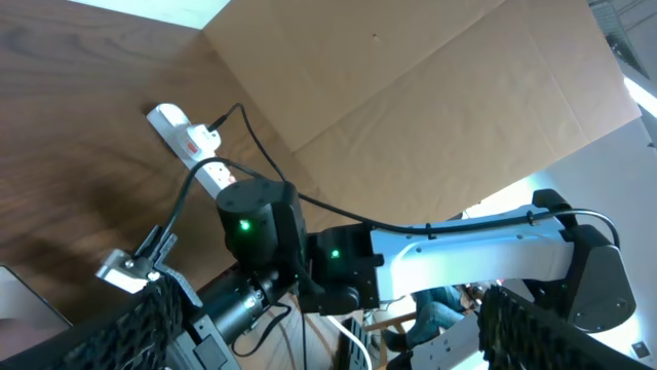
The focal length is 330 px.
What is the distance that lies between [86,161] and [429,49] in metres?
0.754

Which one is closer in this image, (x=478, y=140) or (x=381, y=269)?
(x=381, y=269)

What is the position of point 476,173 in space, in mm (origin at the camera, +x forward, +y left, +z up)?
(904, -396, 34)

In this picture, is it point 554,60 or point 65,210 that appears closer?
point 65,210

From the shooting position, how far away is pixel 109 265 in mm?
241

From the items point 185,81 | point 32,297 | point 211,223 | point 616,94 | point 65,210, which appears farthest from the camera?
point 616,94

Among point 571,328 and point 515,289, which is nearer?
point 571,328

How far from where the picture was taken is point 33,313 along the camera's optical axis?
10.42 inches

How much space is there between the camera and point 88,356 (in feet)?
0.214

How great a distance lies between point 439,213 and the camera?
95.8cm

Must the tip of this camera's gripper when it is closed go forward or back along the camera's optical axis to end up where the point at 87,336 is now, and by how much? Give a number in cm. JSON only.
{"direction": "back", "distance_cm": 3.0}

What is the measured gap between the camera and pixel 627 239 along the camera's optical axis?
10.876 feet

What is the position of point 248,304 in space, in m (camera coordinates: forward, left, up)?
(0.298, 0.074, -0.107)

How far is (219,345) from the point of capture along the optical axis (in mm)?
256

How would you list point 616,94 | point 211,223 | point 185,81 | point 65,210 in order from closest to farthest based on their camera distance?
1. point 65,210
2. point 211,223
3. point 185,81
4. point 616,94

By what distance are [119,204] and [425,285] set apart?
0.360 m

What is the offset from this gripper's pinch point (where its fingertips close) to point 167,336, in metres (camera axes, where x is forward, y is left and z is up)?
(0.002, 0.047, -0.011)

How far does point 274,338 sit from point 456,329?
0.259 m

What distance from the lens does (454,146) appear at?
891mm

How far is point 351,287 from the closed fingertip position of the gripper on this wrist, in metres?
0.228

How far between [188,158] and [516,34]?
2.547ft

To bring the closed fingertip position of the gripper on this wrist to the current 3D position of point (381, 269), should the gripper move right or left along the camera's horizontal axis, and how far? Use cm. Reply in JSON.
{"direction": "right", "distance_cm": 4.8}

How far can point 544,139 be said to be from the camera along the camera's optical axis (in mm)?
843

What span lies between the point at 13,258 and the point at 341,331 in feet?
1.762

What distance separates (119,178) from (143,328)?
398mm

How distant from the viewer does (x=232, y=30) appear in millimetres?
891

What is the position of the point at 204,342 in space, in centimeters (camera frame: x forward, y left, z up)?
(24.9, 9.5, -11.8)
